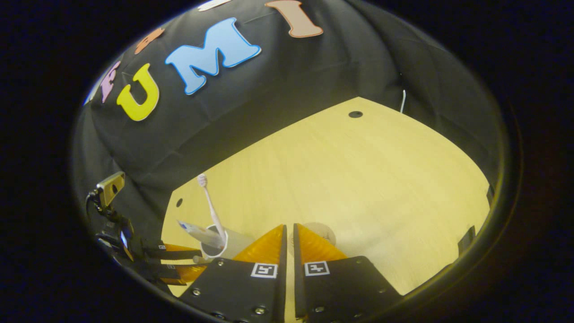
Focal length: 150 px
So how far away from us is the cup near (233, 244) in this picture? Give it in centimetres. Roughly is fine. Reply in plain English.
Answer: The depth of the cup near (233, 244) is 19 centimetres.
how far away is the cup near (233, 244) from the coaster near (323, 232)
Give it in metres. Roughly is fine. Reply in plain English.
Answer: The real-world distance between the coaster near (323, 232) and the cup near (233, 244) is approximately 0.15 metres.
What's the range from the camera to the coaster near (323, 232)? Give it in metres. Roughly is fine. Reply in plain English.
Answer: The coaster near (323, 232) is at a depth of 0.24 metres.
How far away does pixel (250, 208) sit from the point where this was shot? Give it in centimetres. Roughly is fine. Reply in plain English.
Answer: Pixel (250, 208) sits 34 centimetres from the camera.
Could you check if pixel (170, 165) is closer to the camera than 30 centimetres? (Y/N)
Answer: N
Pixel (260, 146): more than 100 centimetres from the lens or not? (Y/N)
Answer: N
